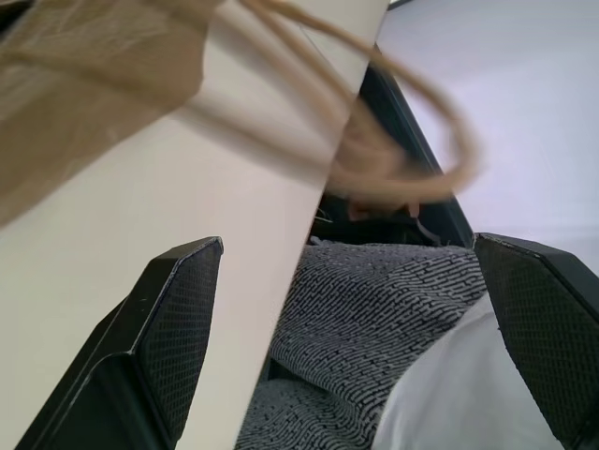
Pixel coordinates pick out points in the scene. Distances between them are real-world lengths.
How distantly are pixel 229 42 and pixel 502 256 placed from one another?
258 millimetres

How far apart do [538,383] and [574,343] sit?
1.7 cm

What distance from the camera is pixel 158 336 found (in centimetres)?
6.5

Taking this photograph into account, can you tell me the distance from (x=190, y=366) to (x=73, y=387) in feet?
0.09

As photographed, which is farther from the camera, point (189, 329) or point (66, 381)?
point (189, 329)

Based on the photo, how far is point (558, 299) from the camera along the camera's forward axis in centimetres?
6.7

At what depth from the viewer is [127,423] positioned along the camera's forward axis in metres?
0.06

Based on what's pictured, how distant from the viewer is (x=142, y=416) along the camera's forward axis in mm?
62

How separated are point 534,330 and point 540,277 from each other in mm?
11

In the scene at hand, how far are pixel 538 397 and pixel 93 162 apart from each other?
0.22m

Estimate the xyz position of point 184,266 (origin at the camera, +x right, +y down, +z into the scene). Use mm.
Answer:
(-23, 9, 77)

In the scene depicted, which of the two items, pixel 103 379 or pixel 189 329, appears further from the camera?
pixel 189 329

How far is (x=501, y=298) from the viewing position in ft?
0.30

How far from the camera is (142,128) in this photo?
0.22 meters

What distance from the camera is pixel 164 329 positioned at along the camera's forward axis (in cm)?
6.7

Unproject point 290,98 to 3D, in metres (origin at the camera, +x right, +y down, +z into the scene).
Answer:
(-0.004, -0.110, 0.326)

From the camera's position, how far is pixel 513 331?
3.37 inches

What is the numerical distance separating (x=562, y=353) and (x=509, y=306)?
0.70 inches

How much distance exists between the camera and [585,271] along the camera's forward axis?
7.2 cm

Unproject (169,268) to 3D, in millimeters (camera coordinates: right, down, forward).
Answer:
(-25, 9, 74)
